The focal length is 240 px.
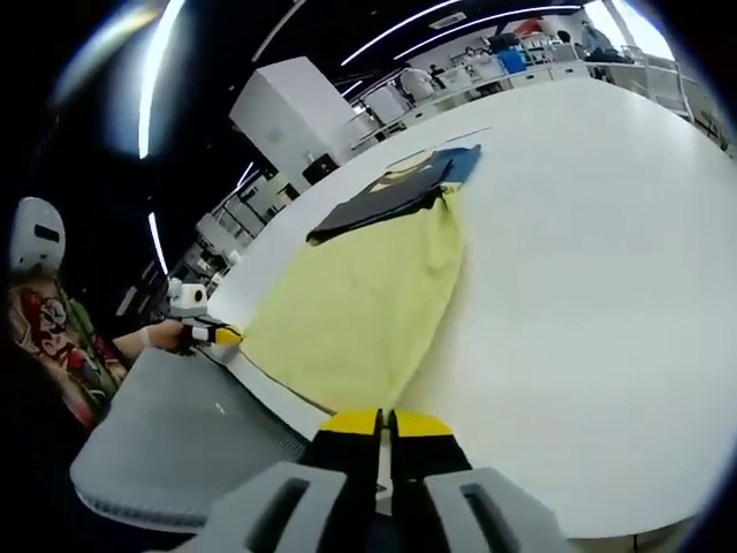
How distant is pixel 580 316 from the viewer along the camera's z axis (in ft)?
0.324

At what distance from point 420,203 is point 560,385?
0.265 metres

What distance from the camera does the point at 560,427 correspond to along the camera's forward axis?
74 mm

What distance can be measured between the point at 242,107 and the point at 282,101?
2.550ft

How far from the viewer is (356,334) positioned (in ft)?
0.652

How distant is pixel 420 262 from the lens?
208 mm

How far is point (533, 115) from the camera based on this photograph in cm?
31.1

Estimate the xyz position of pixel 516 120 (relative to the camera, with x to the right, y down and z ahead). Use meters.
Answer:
(0.273, -0.352, 0.339)

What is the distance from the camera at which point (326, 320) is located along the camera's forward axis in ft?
0.784

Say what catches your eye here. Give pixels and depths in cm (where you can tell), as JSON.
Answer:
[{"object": "patterned shirt", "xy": [58, 334]}, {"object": "yellow garment", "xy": [357, 311], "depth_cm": 21.8}, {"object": "white table", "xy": [599, 288]}, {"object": "dark flat sheet", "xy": [380, 202], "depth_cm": 36.9}]

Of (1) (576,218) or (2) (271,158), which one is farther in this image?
(2) (271,158)

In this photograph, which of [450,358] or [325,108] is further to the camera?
[325,108]

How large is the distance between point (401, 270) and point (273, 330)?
0.668ft

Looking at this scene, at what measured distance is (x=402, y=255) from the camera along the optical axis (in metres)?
0.233

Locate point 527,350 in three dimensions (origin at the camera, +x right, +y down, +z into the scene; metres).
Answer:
(0.078, 0.030, 0.109)

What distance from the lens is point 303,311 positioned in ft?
0.932

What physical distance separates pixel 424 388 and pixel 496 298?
0.238ft

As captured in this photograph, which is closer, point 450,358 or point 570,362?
point 570,362
